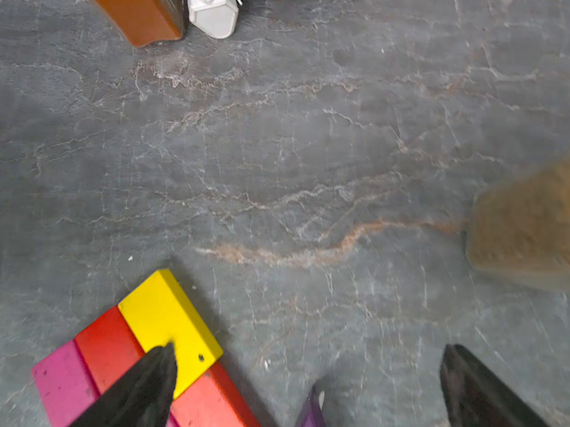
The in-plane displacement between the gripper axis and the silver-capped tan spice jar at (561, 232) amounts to 9.2 cm right and 2.0 cm up.
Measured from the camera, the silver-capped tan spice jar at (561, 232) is 11.6 cm away.
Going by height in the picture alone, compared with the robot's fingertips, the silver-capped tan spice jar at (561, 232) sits higher.
